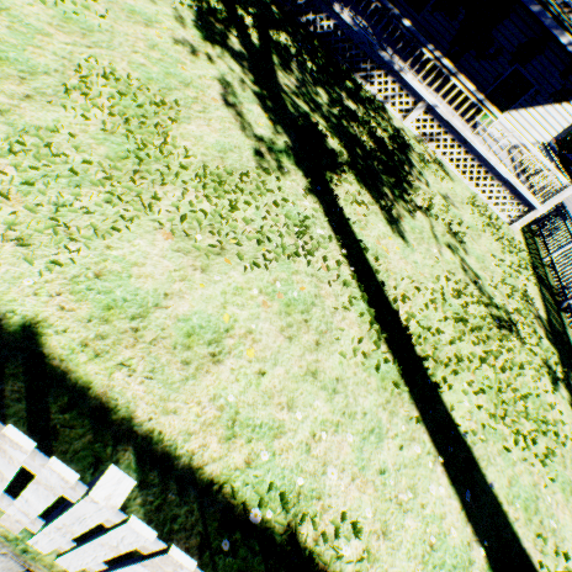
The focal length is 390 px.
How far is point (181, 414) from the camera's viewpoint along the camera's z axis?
10.7 ft

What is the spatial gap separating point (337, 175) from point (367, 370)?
386 cm

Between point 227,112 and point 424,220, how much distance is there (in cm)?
488

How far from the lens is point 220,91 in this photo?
20.7ft

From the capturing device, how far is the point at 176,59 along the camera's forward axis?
6056mm

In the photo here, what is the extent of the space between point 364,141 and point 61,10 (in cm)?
622

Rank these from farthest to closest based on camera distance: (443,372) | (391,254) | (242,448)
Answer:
(391,254) → (443,372) → (242,448)

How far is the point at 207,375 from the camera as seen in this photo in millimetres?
3570

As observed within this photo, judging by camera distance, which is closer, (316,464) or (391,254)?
(316,464)

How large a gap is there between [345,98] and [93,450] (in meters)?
9.88

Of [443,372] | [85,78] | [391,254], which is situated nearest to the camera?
[85,78]

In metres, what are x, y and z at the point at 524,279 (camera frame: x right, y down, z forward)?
(6.45, -0.21, 10.44)

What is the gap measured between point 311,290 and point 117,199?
244 cm

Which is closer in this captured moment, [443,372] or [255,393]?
[255,393]

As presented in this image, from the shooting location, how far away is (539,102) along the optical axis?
14307 millimetres

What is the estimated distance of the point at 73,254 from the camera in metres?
3.41

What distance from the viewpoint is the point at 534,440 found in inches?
240

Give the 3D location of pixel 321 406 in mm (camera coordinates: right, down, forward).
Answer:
(361, 1191, 4126)

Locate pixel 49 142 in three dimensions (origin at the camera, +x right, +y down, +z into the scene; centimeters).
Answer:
(-226, -139, 375)

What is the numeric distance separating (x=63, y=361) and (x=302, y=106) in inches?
273

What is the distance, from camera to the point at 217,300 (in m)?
4.05

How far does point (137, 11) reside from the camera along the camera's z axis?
20.1 ft

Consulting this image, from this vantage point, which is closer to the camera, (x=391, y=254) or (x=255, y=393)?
(x=255, y=393)
